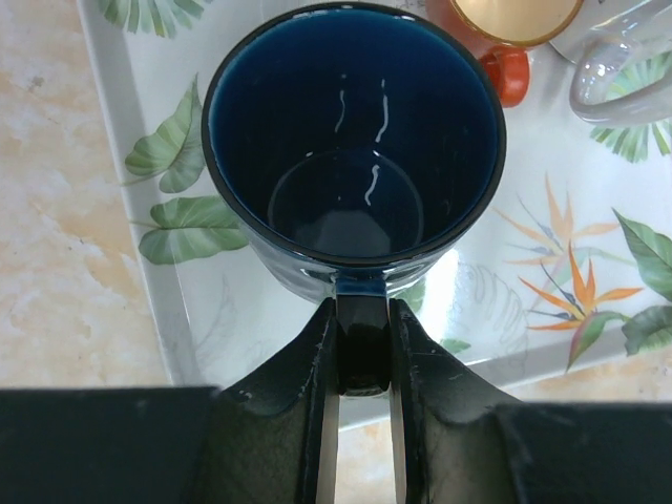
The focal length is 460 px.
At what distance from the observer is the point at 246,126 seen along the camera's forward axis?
0.152 m

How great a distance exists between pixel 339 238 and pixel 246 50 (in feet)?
0.239

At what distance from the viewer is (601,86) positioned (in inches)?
8.30

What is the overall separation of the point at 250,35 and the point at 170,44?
0.321ft

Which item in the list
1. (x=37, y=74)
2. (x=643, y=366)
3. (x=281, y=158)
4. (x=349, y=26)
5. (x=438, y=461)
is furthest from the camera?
(x=643, y=366)

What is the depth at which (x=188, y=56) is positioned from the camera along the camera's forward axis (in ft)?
0.714

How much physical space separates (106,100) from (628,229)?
0.930 feet

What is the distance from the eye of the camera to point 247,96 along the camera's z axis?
0.147 meters

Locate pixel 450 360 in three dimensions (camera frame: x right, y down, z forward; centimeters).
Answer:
(2.4, 2.2, 9.2)

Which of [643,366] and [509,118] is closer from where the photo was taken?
[509,118]

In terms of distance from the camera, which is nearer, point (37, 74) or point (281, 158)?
point (281, 158)

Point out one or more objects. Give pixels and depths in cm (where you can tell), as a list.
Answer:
- clear glass mug (648, 54)
- small orange cup (512, 21): 17.6 cm

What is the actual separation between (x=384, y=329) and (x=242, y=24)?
6.68 inches

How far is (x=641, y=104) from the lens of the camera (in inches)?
6.42

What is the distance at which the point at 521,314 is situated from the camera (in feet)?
0.818

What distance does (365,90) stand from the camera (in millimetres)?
164

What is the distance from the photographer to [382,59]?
0.154 metres

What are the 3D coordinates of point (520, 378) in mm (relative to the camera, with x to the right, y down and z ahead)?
(99, 68, 237)
